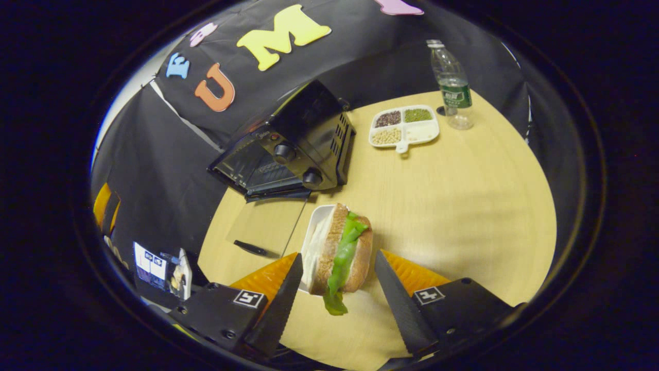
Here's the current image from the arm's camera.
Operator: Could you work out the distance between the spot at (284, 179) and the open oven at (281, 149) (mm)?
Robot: 195 millimetres
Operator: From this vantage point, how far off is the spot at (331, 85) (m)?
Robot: 0.50 metres
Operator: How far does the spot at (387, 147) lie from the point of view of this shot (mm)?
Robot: 315 millimetres
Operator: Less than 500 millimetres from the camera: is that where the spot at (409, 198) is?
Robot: yep
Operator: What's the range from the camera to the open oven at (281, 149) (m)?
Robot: 0.23 metres
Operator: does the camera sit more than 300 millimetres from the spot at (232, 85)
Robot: yep
